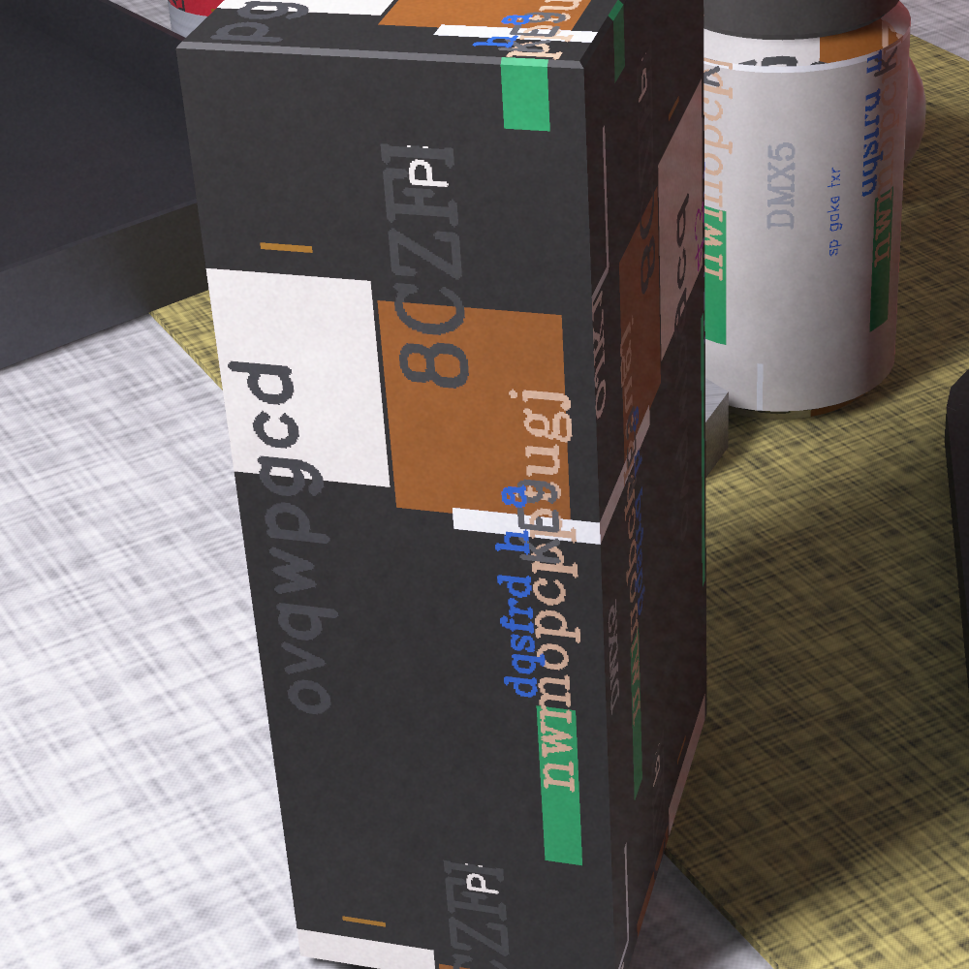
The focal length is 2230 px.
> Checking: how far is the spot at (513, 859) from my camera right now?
403mm.
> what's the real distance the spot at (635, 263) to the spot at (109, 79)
496mm.
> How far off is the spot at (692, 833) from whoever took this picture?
457mm.
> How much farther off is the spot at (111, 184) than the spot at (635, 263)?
375mm.
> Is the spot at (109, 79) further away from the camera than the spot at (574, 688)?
Yes.
